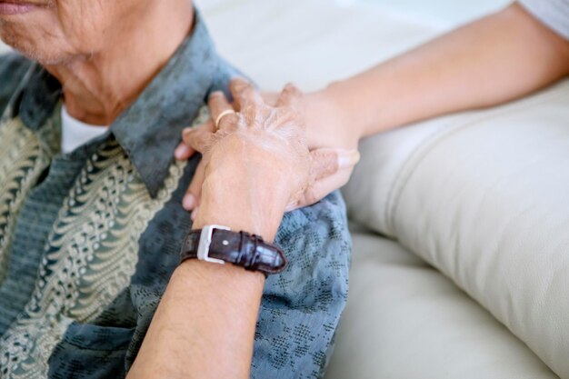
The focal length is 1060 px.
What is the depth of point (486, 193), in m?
0.762
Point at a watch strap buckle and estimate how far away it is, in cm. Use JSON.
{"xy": [208, 243], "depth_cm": 67.3}
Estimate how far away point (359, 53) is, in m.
1.008
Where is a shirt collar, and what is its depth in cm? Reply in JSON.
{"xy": [150, 106], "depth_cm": 82.5}
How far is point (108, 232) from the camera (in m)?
0.792
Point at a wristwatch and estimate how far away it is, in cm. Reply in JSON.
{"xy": [233, 249], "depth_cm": 66.8}
